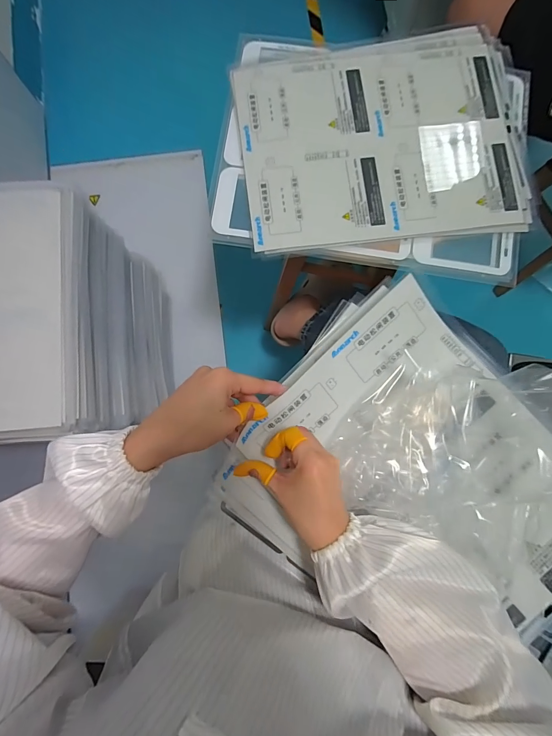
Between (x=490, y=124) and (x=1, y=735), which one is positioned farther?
(x=490, y=124)

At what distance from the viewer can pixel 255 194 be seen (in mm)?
474

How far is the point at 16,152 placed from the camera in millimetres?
1124

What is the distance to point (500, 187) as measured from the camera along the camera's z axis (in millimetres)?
477

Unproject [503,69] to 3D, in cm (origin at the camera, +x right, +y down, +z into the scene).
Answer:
(32.6, -42.7, 49.8)

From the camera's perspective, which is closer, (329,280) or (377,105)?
(377,105)

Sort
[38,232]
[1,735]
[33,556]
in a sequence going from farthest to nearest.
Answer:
[38,232] > [33,556] > [1,735]

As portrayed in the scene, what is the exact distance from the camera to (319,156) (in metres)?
0.480

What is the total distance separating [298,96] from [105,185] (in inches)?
36.47

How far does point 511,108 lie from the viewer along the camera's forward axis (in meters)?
0.493

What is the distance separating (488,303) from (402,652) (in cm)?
108.7

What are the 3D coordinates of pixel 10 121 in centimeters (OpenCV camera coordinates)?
(-82.7, -77.0, 108.5)

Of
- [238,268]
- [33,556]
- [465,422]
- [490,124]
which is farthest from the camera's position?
[238,268]

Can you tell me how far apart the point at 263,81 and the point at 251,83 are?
1.8 centimetres

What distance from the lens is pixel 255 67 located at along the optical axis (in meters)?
0.498

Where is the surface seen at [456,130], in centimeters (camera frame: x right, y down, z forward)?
(24.9, -32.8, 48.0)

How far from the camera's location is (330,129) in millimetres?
484

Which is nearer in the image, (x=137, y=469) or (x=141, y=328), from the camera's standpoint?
(x=137, y=469)

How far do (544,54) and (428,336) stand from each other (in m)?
0.579

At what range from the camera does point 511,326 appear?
1.114 metres

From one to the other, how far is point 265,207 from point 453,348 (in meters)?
0.302

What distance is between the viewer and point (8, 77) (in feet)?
3.478

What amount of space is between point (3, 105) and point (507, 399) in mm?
1521
